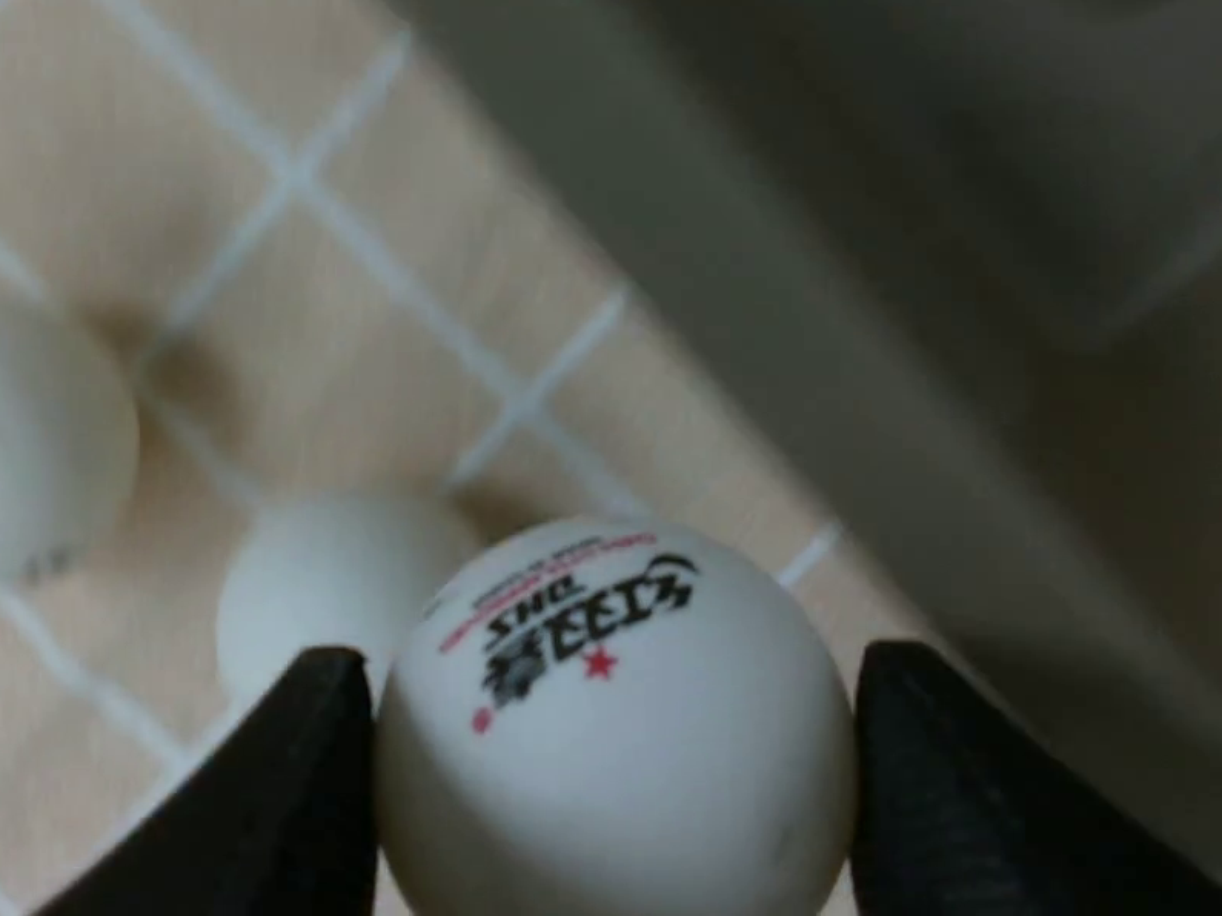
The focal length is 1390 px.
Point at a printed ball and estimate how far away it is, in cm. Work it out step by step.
Position in the image: (612, 718)
Edge pixels: (378, 717), (850, 717)
Span in pixels = 850 − 378 = 472 px
Physical span ≈ 3.4 cm
Depth = focal length × physical span ÷ span in pixels = 1390 × 3.4 ÷ 472 = 10.0 cm
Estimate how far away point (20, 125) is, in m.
0.196
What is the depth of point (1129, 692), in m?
0.111
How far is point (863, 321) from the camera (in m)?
0.104
